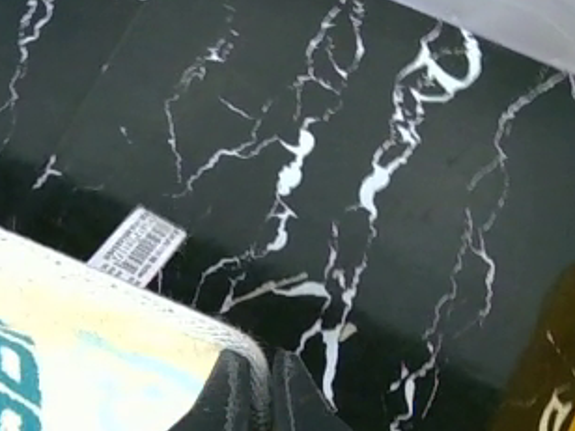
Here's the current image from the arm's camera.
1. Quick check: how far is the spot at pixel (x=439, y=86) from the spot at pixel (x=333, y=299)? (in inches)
3.9
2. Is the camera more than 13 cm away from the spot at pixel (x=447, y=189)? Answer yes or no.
yes
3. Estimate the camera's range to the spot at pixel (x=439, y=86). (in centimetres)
30.9
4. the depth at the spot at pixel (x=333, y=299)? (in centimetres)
28.6
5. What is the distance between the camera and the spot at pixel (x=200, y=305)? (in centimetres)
28.8
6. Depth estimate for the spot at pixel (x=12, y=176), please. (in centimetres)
30.6
